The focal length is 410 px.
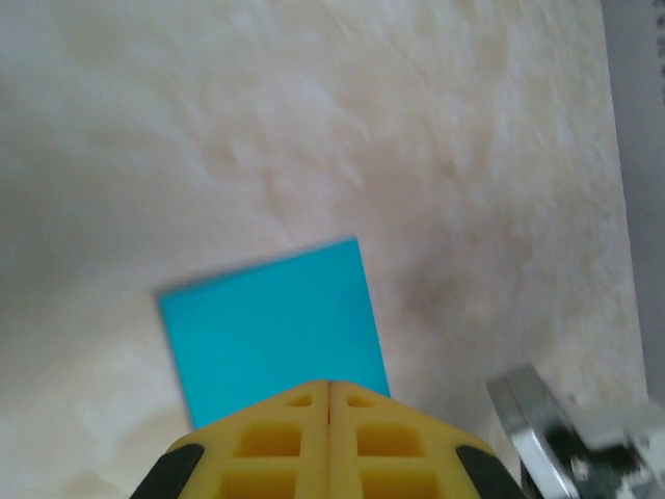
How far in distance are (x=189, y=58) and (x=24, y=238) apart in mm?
83

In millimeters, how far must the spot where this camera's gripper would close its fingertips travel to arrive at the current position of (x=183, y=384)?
69

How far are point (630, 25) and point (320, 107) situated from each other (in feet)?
1.853

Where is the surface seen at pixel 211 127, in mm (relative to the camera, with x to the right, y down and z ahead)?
(-43, -47, 152)

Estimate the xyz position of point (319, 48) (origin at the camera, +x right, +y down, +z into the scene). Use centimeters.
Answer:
(-0.3, -9.5, 18.8)

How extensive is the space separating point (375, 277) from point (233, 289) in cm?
7.9

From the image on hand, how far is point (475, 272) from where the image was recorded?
0.266 metres

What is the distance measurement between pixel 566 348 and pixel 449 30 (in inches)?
11.11

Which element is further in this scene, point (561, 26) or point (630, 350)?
point (630, 350)

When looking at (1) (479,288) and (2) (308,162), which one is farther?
(1) (479,288)

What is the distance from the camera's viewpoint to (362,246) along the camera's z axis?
20.0 centimetres

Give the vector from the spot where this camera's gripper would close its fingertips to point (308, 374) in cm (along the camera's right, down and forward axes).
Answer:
(-0.8, 1.8, 8.1)

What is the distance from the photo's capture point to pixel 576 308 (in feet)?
1.244

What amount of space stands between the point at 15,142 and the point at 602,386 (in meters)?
0.507

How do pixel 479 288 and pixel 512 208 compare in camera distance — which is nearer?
pixel 479 288

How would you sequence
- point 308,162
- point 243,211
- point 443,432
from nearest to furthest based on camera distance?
point 443,432
point 243,211
point 308,162

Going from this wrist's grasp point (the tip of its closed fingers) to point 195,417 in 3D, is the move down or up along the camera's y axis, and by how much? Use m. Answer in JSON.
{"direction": "down", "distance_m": 0.023}

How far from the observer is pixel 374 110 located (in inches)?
8.31

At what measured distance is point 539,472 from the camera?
0.150 meters

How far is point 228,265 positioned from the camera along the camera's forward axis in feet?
0.504

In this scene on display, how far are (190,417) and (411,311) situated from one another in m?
0.126

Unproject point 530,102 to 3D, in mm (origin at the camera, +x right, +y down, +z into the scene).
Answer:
(170, -125, 336)

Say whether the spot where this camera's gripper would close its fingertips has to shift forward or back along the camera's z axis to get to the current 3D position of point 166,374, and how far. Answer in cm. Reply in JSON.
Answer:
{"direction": "forward", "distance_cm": 4.3}

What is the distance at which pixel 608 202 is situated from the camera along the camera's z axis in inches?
18.10

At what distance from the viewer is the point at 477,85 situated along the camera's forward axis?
11.04 inches

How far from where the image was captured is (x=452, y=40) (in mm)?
263

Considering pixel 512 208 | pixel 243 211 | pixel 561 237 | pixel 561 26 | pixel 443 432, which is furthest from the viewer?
pixel 561 26
